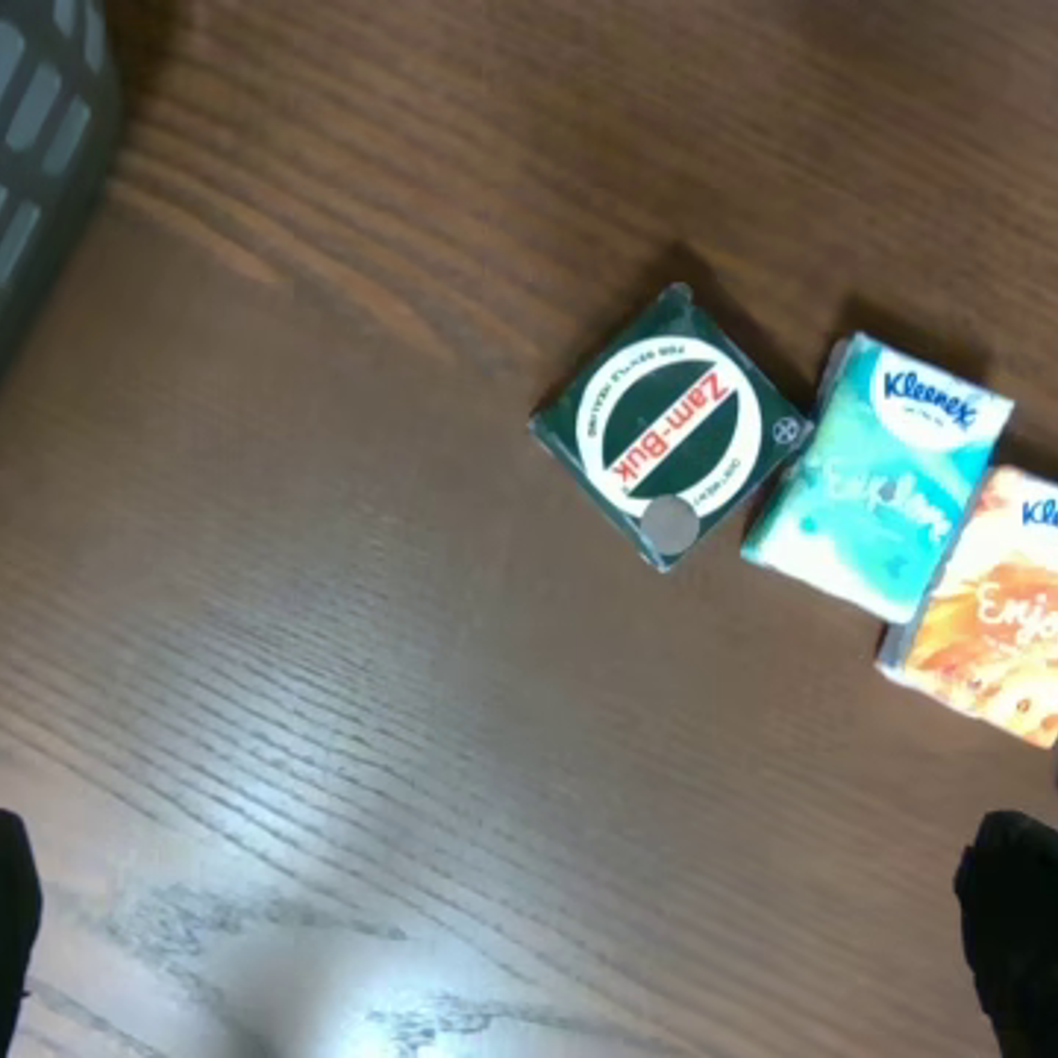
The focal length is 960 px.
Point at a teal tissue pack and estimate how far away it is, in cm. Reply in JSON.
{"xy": [865, 515], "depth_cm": 28.0}
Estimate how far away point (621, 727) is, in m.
0.316
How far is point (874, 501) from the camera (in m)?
0.280
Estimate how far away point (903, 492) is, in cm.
27.9
